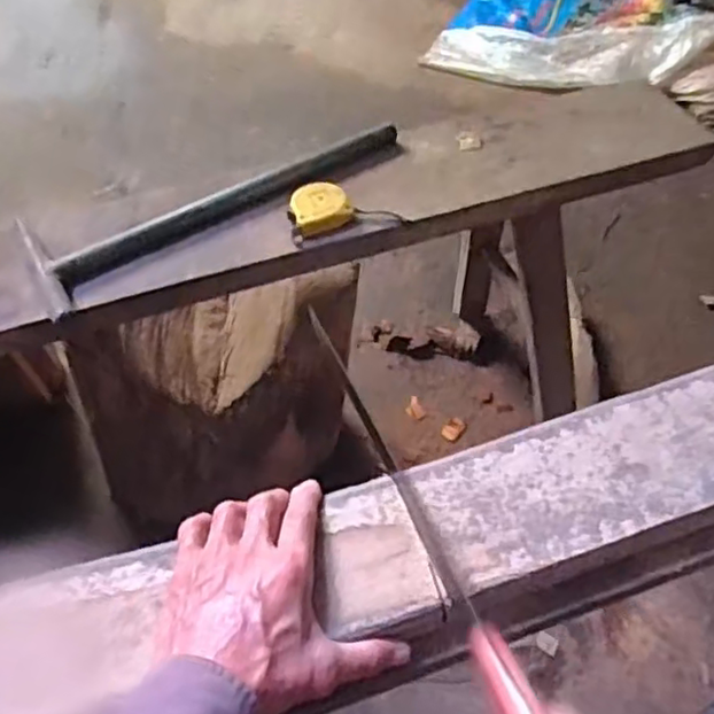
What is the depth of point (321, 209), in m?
0.739
